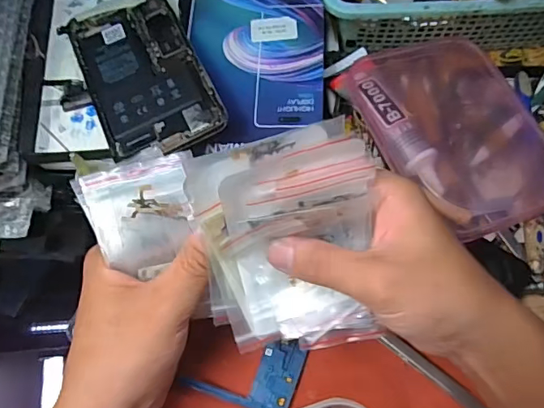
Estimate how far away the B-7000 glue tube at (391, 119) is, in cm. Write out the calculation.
Edge pixels: (438, 42), (438, 198)
Actual size ≈ 12.1 cm
Apparent size = 198 − 42 = 156 px
Focal length ≈ 470 px
Distance = focal length × actual size ÷ apparent size = 470 × 12.1 ÷ 156 = 36.5 cm
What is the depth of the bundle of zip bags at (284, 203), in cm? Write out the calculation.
Edge pixels: (318, 123), (318, 347)
Actual size ≈ 12.0 cm
Apparent size = 347 − 123 = 224 px
Distance = focal length × actual size ÷ apparent size = 470 × 12.0 ÷ 224 = 25.2 cm
